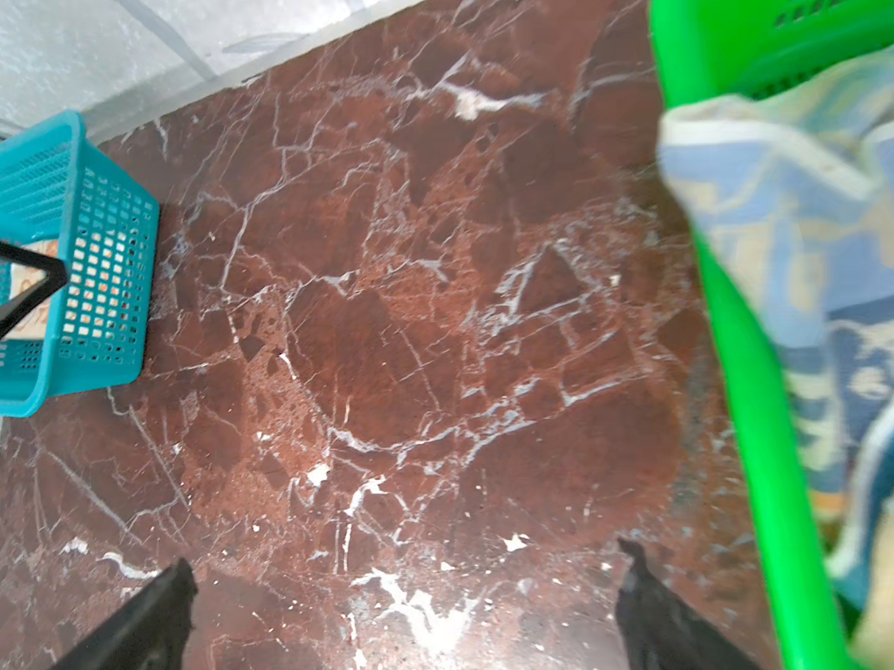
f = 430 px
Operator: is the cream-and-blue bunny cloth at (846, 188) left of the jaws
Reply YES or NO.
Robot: NO
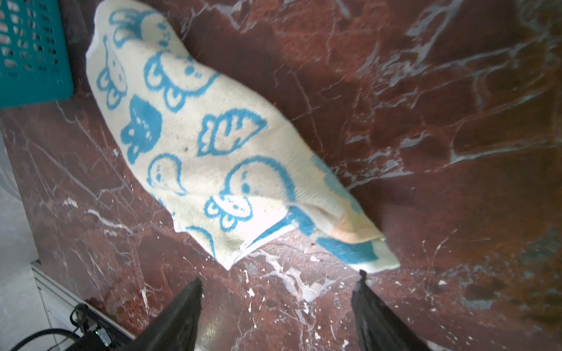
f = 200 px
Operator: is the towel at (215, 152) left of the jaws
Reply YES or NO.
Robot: YES
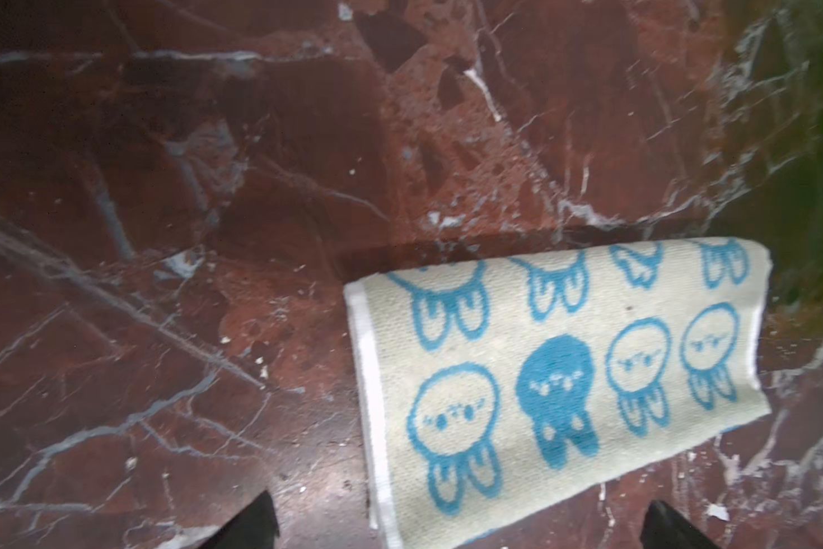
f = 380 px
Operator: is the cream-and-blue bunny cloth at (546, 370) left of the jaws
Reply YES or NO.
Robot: NO
